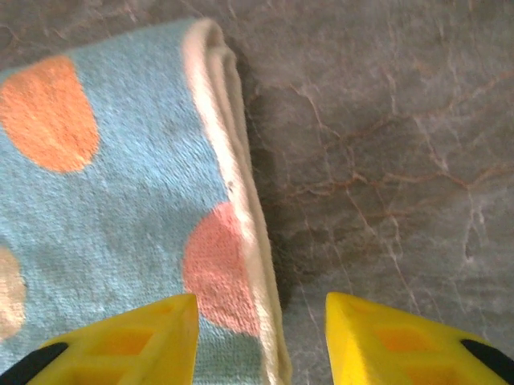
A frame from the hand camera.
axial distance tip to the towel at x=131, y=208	3.3 cm.
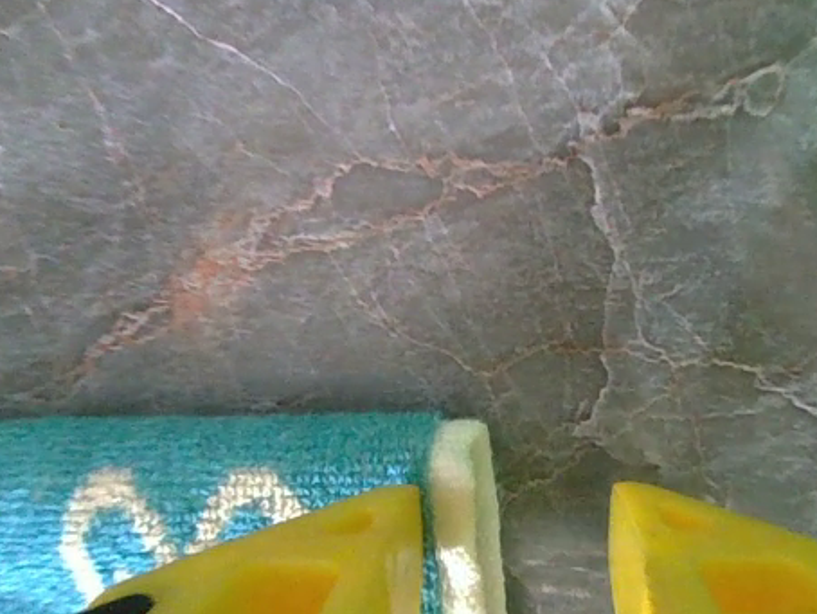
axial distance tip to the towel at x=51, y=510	0.9 cm.
